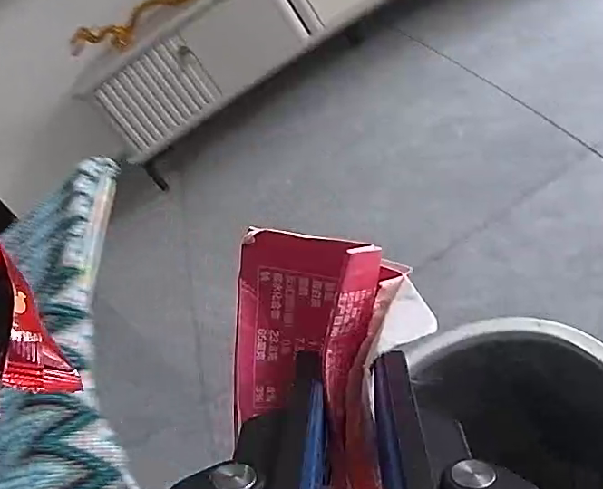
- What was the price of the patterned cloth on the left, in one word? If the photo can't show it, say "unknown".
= Unknown
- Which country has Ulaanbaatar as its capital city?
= Mongolia
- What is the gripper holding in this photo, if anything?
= A flattened red package
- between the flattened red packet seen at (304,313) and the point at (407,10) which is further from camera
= point at (407,10)
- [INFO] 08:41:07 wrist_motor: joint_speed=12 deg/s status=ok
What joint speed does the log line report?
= 12 deg/s
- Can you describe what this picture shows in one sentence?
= A gripper holds a flattened red package with white printing beside a round bin with a pale rim, with a zigzag-patterned cloth and another red packet on the left and a light cabinet across a grey floor.
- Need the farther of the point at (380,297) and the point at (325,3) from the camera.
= point at (325,3)
